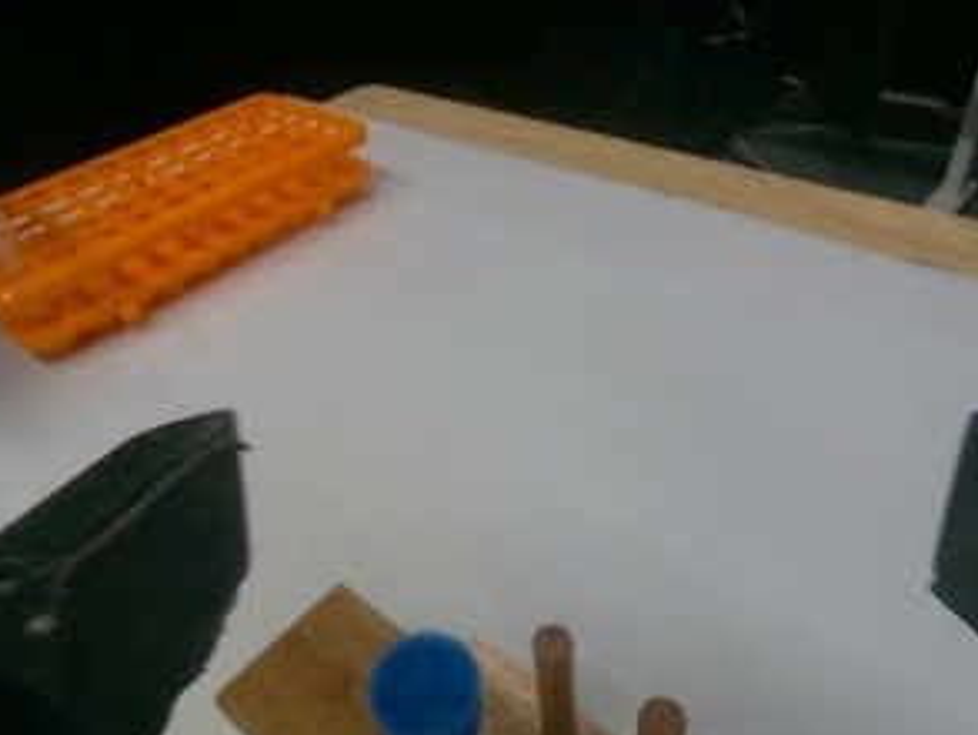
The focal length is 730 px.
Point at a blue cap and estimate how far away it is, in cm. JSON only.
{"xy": [425, 683], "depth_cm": 10.5}
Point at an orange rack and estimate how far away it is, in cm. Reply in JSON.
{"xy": [141, 222], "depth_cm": 40.0}
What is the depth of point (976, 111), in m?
1.44
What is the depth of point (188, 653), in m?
0.07
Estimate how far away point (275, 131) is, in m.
0.47
